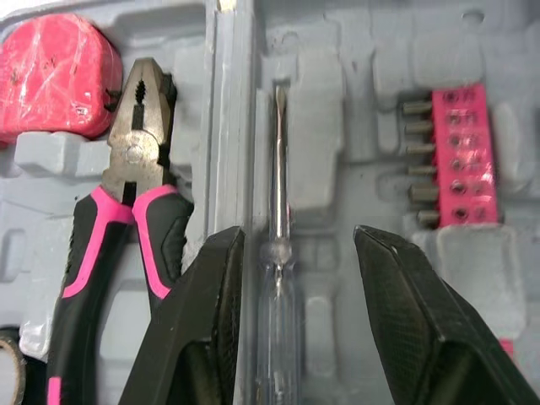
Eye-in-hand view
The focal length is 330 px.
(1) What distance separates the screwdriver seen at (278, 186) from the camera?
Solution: Relative to the camera, the screwdriver seen at (278, 186) sits at a depth of 11.6 cm.
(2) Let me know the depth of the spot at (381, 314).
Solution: The spot at (381, 314) has a depth from the camera of 7.9 cm.
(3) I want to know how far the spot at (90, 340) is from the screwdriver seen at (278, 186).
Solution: The direct distance between the spot at (90, 340) and the screwdriver seen at (278, 186) works out to 9.0 cm.
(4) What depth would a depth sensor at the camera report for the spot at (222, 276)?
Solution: The distance from the camera to the spot at (222, 276) is 7.0 cm.
